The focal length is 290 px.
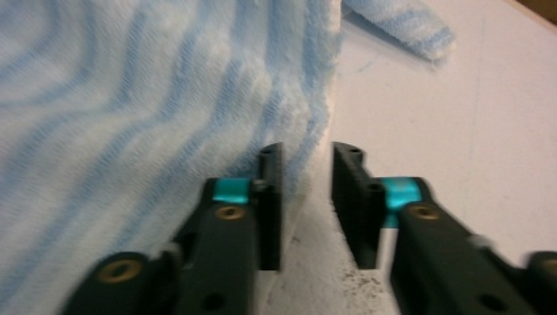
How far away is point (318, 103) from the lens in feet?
0.36

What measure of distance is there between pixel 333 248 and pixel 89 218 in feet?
0.27

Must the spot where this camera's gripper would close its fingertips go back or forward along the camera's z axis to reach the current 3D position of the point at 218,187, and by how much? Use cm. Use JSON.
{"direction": "back", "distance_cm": 3.8}

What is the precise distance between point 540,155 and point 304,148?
0.548ft

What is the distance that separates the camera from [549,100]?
202 mm

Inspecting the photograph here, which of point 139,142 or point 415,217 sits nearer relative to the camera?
point 415,217

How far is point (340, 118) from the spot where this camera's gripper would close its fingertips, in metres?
0.04

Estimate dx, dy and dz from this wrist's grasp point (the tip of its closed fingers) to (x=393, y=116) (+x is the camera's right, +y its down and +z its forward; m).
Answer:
(0.053, -0.029, 0.040)

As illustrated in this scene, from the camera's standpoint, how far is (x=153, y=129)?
89mm

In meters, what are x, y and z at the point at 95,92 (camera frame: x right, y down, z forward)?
(-0.059, -0.021, 0.091)

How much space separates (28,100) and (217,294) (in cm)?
11.0

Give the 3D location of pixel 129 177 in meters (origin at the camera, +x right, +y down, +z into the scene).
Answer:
(-0.043, 0.006, 0.081)

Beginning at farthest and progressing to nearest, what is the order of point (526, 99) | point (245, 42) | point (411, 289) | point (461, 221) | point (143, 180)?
point (526, 99)
point (461, 221)
point (245, 42)
point (143, 180)
point (411, 289)

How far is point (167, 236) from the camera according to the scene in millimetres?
80

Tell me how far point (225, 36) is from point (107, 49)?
0.127 feet

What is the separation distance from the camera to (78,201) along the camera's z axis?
0.279 ft

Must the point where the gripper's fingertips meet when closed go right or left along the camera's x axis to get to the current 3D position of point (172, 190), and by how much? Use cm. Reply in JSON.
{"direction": "left", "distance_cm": 4.0}

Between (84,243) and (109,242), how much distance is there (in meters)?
0.02

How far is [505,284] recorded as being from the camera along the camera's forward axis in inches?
1.87

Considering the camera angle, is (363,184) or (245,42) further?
(245,42)

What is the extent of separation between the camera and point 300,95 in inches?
4.25

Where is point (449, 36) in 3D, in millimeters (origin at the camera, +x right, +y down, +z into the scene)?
(114, -80, 187)

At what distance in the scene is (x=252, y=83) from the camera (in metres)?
0.10

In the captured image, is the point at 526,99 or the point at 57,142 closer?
the point at 57,142

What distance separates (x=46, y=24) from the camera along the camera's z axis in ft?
0.38

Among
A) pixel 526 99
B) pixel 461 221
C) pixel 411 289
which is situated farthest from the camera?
pixel 526 99
